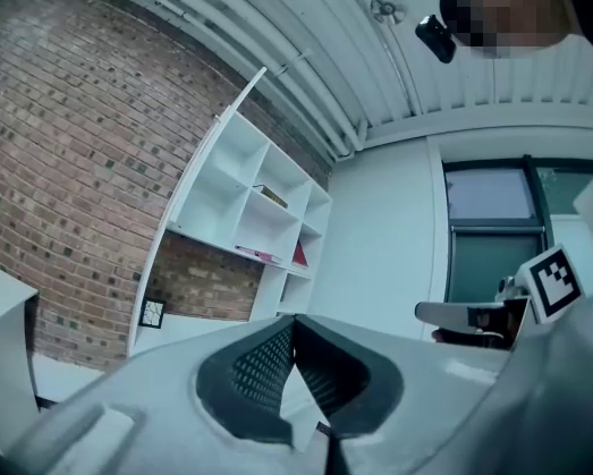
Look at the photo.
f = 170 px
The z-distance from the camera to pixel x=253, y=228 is 112.9 centimeters.
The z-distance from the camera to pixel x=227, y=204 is 92.2 centimeters.
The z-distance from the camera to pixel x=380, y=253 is 130.7 centimeters.
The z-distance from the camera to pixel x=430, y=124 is 115.7 centimeters.
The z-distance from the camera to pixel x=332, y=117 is 152.4 centimeters.
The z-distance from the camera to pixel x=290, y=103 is 119.1 centimeters.
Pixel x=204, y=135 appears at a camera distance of 89.3 centimeters.
